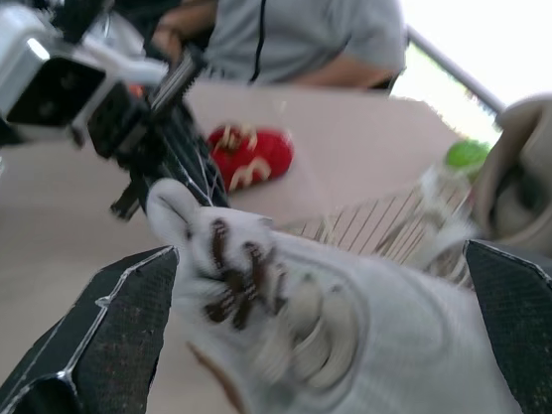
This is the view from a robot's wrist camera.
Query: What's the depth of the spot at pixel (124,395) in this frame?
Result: about 7.0 cm
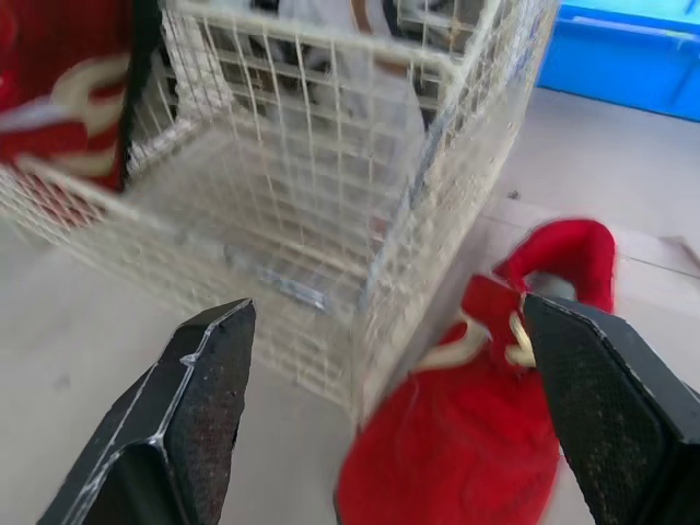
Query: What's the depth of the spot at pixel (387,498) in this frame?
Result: about 15.8 cm
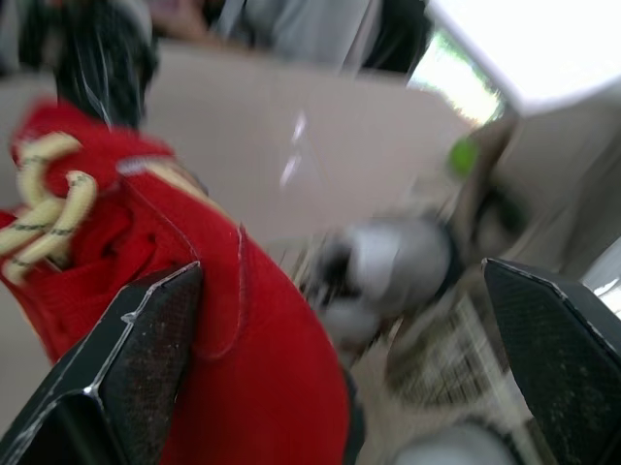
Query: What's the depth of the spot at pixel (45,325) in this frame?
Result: about 10.1 cm
